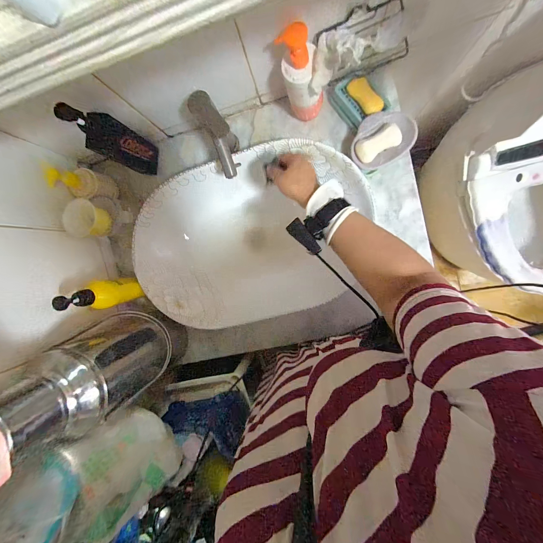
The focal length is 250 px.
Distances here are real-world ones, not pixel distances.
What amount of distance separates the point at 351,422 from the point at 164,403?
0.462 metres

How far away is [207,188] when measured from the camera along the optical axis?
62.6cm

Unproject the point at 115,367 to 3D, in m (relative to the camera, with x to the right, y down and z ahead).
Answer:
(-0.279, 0.172, 0.445)

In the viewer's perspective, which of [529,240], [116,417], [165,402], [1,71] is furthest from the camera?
[529,240]

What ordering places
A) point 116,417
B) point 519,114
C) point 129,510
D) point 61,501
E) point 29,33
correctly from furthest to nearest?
point 519,114, point 116,417, point 129,510, point 61,501, point 29,33

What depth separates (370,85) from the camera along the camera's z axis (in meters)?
0.554

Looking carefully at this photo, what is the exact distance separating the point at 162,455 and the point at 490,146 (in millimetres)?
1130

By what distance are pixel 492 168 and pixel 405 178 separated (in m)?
0.412

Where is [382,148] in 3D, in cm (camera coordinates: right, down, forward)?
(24.0, -26.6, 53.8)

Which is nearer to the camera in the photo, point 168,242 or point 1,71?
point 1,71

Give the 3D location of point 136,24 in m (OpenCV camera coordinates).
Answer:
(-0.112, -0.205, 0.206)

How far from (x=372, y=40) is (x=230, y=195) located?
41.2 centimetres

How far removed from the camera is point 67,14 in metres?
0.190

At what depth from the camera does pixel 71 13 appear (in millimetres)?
190

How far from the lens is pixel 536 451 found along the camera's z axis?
5.44 inches

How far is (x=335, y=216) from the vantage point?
0.391 meters

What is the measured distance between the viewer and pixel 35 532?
31.0 cm

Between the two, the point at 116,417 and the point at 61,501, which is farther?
the point at 116,417

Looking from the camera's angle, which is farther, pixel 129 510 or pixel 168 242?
pixel 168 242

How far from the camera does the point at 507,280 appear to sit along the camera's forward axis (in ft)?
2.713

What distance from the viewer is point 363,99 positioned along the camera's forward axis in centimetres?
55.9

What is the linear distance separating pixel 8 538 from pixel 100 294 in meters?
0.364

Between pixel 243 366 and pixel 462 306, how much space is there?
21.40 inches
